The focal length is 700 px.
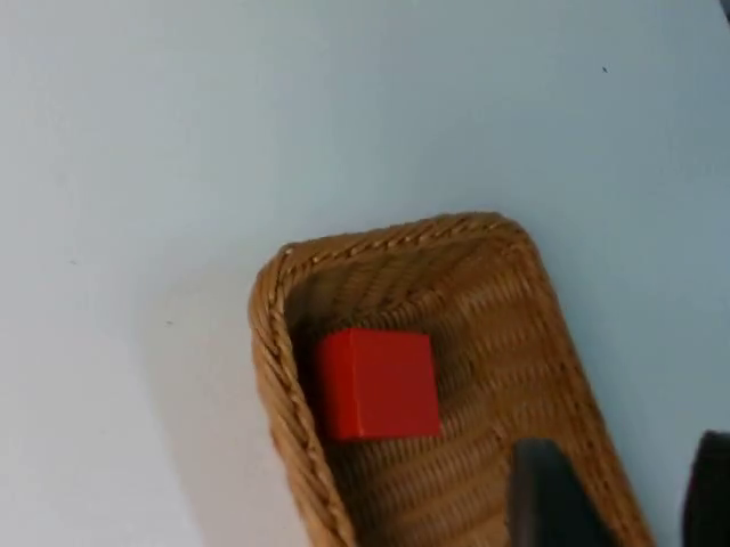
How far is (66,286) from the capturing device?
0.33 meters

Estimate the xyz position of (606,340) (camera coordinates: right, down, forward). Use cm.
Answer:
(17.3, 4.0, 51.4)

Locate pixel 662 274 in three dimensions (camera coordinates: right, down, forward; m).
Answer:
(0.238, -0.010, 0.573)

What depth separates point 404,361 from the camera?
0.35 meters

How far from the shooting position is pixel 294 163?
41.4cm

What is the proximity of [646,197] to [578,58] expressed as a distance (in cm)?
13.2

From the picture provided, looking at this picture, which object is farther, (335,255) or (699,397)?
(699,397)

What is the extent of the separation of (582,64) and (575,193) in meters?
0.13

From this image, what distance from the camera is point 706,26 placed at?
29.57 inches

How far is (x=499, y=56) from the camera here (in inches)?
21.49

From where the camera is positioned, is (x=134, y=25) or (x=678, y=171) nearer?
(x=134, y=25)

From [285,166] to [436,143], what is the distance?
0.12 metres

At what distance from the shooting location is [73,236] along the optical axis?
0.34 meters

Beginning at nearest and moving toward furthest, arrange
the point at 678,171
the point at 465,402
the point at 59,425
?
the point at 59,425, the point at 465,402, the point at 678,171

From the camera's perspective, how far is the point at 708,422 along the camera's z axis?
0.55 meters

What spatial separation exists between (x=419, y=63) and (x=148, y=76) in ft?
0.65

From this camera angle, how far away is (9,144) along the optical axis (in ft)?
1.08

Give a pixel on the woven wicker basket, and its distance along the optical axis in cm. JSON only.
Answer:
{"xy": [285, 343], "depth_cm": 31.0}
